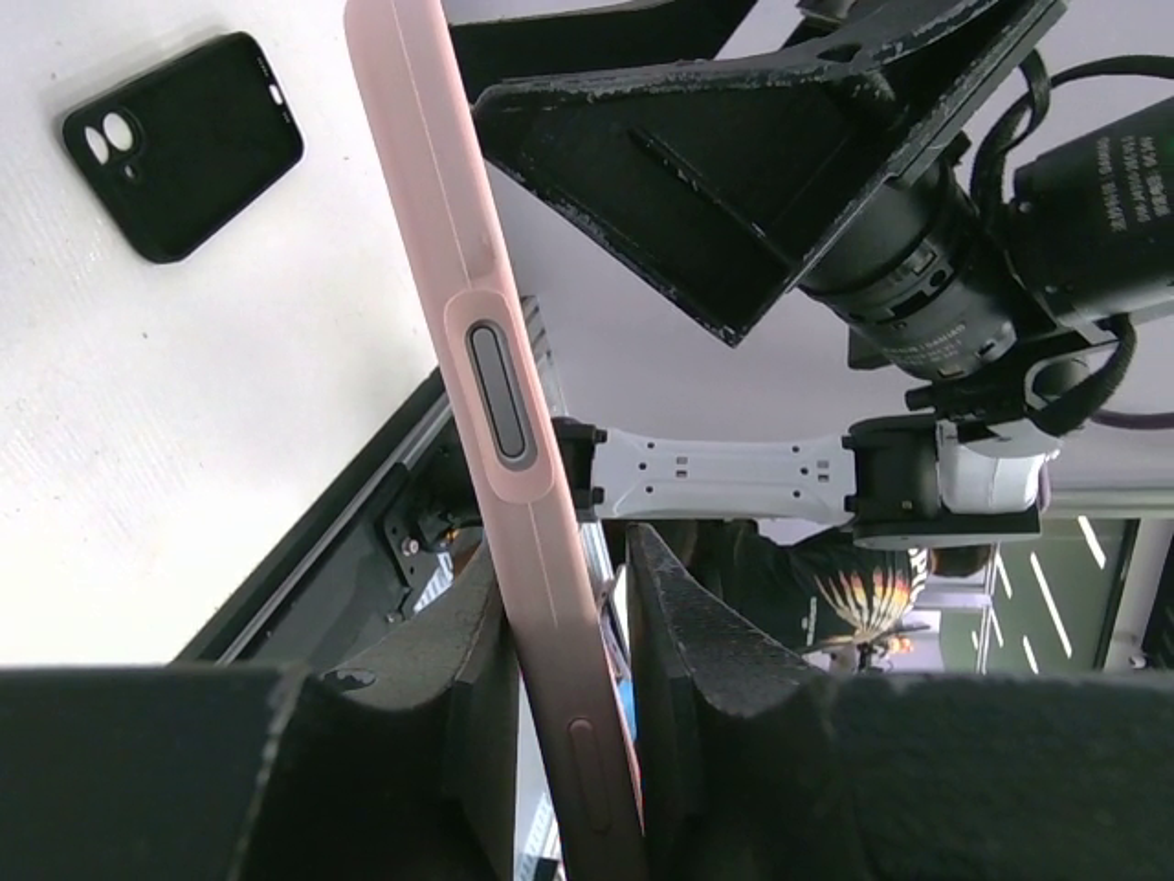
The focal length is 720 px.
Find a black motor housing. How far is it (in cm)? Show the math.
Position in the image: (1107, 186)
Endpoints: (1089, 133), (1089, 316)
Size in the image = 316 − 133 = 183 px
Actual size ≈ 5.4 cm
Distance = focal length × actual size / size in the image = 720 × 5.4 / 183 = 21.2 cm
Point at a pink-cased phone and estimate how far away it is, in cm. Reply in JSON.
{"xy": [481, 311], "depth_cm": 8.5}
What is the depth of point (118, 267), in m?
0.342
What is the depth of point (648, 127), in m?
0.158
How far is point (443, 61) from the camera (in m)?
0.081
